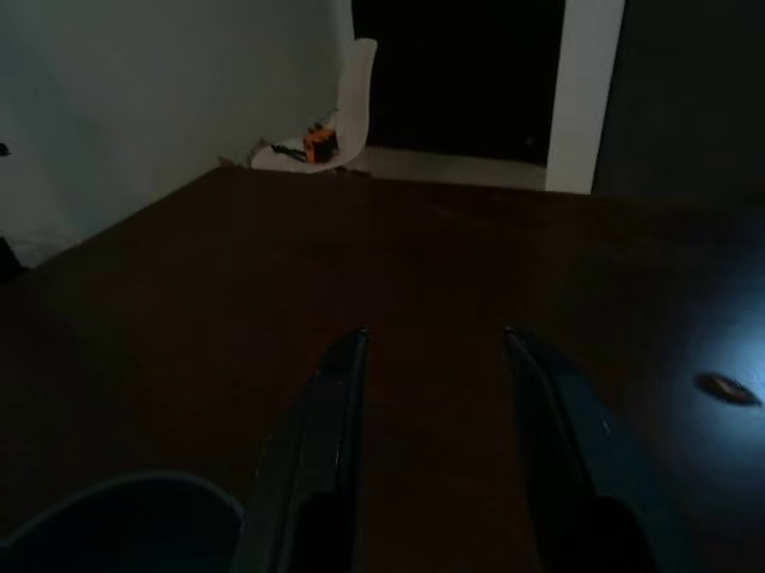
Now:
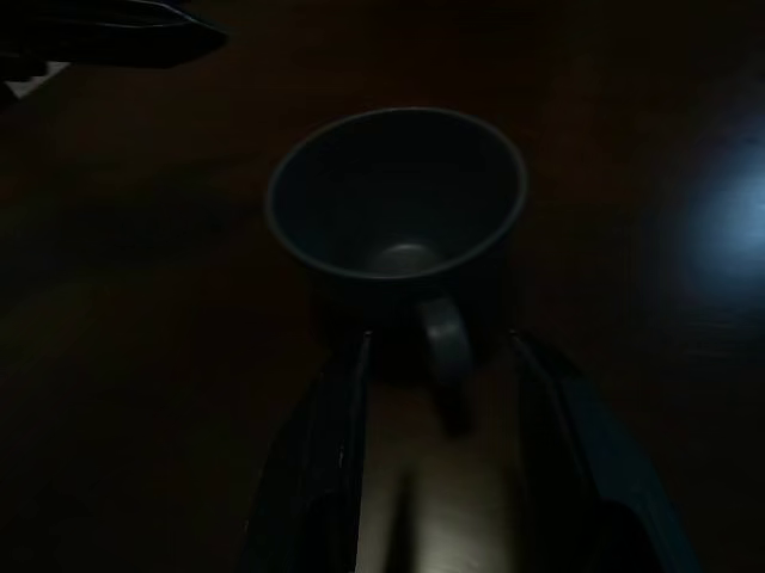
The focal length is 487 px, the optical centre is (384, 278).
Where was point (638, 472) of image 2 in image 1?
on the gripper
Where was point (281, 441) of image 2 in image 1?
on the gripper
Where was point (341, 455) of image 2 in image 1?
on the gripper
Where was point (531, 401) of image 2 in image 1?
on the gripper
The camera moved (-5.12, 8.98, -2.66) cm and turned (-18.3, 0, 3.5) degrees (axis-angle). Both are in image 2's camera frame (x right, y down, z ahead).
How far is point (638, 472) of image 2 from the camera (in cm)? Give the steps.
In image 1: it moves with the camera, so can't triangulate
Depth by eye ≈ 6.9 cm
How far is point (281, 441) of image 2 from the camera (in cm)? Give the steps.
In image 1: it moves with the camera, so can't triangulate
Depth by eye ≈ 7.5 cm
